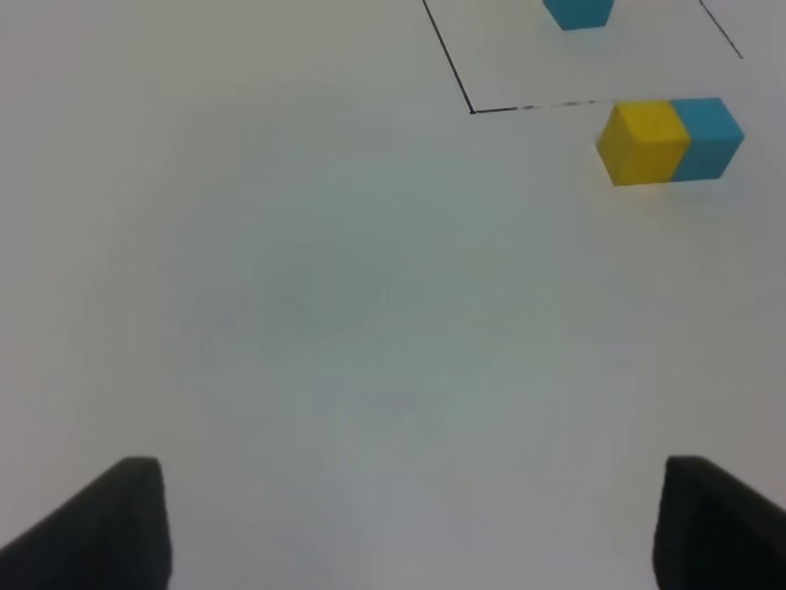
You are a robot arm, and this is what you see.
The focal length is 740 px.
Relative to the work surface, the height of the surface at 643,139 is 3.4 cm.
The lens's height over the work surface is 35.1 cm.
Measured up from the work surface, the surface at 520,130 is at 0.0 cm.
